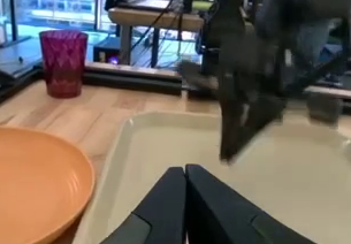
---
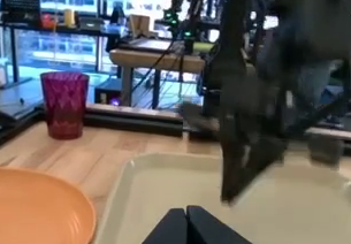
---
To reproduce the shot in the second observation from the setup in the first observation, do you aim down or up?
up
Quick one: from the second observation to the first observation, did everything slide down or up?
up
